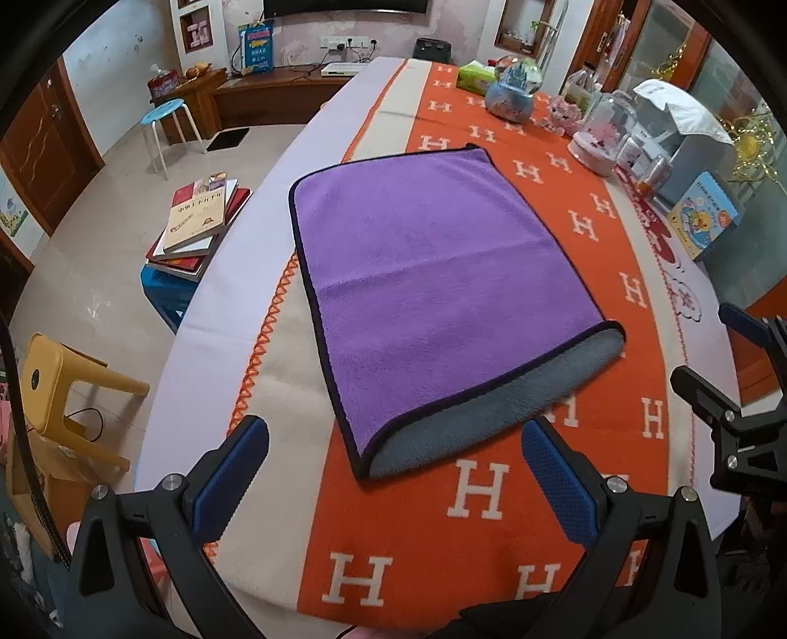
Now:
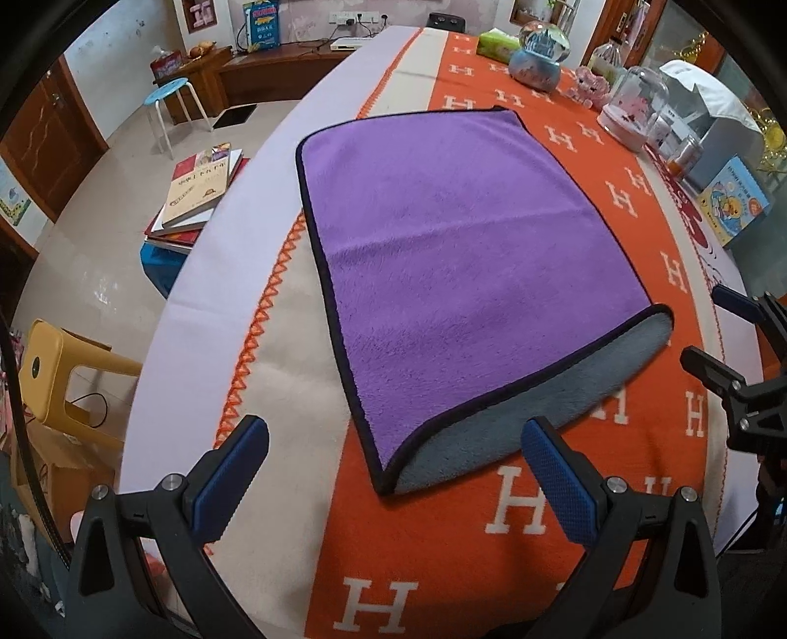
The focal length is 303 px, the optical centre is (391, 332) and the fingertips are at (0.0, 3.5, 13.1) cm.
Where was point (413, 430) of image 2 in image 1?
[382, 426]
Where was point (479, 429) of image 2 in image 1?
[437, 427]
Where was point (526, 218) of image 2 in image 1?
[486, 253]
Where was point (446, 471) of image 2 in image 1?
[411, 461]
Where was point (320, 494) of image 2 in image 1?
[311, 481]
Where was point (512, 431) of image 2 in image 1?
[466, 429]
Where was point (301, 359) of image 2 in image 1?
[296, 372]
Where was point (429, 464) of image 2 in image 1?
[396, 454]
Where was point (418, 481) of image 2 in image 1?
[387, 468]
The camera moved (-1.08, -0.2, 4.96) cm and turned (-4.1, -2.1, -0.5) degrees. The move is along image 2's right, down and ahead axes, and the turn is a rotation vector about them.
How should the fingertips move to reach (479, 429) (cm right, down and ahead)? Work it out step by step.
Same point in image 1: (437, 427)
Lens distortion: too large to triangulate
Estimated depth ~ 15.8 cm
Right of the camera ~ 4.9 cm
Down from the camera ~ 5.4 cm
From the fingertips = (right, down, depth) - fingertips = (4.9, 5.4, 15.8) - (0.0, 3.5, 13.1) = (4.9, 1.9, 2.7) cm
Between the fingers? no
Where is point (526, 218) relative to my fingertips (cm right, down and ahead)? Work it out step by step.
Same point in image 1: (486, 253)
Lens distortion: too large to triangulate
Estimated depth ~ 23.5 cm
Right of the camera ~ 11.9 cm
Down from the camera ~ -10.1 cm
From the fingertips = (right, down, depth) - fingertips = (11.9, -10.1, 23.5) - (0.0, 3.5, 13.1) = (11.9, -13.6, 10.4) cm
Between the fingers? no
